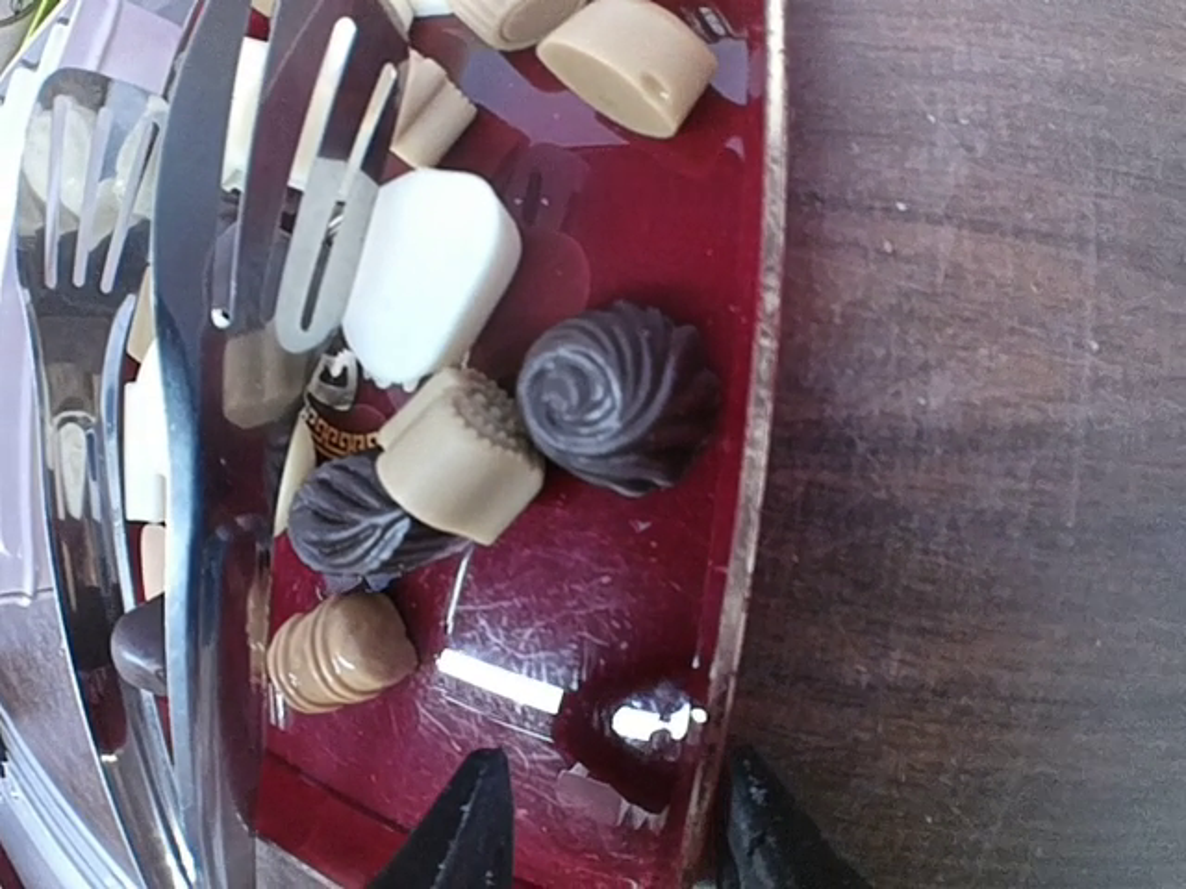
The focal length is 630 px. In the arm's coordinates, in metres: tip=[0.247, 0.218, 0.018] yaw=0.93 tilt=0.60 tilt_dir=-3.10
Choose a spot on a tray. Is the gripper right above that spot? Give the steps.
Tray: pixel (579, 643)
Spot straight below the gripper: (629, 758)
Offset right in the picture ≈ -0.009 m
Offset up in the picture ≈ 0.021 m
Picture right, in the arm's axes = (cos(yaw), sin(yaw)) = (cos(0.93), sin(0.93)) = (0.598, 0.802)
Picture up, in the arm's axes = (-sin(yaw), cos(yaw)) = (-0.802, 0.598)
Move = offset right · picture right + offset up · picture up = -0.009 · (0.598, 0.802) + 0.021 · (-0.802, 0.598) = (-0.022, 0.005) m
Goal = tip + move = (0.247, 0.218) + (-0.022, 0.005) = (0.225, 0.223) m
Length of the move = √((-0.022)² + 0.005²) = 0.023 m
Lined up (within 0.02 m)? 0.023 ≥ 0.02, so no
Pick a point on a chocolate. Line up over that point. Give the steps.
Chocolate: pixel (619, 393)
Spot straight below the gripper: (629, 758)
Offset right in the picture ≈ 0.007 m
Offset up in the picture ≈ 0.059 m
Picture right, in the arm's axes = (cos(yaw), sin(yaw)) = (cos(0.93), sin(0.93)) = (0.598, 0.802)
Picture up, in the arm's axes = (-sin(yaw), cos(yaw)) = (-0.802, 0.598)
Move = offset right · picture right + offset up · picture up = 0.007 · (0.598, 0.802) + 0.059 · (-0.802, 0.598) = (-0.043, 0.041) m
Goal = tip + move = (0.247, 0.218) + (-0.043, 0.041) = (0.204, 0.259) m
Length of the move = √((-0.043)² + 0.041²) = 0.059 m
Lined up to begin with (within 0.02 m)? 0.059 ≥ 0.02, so no
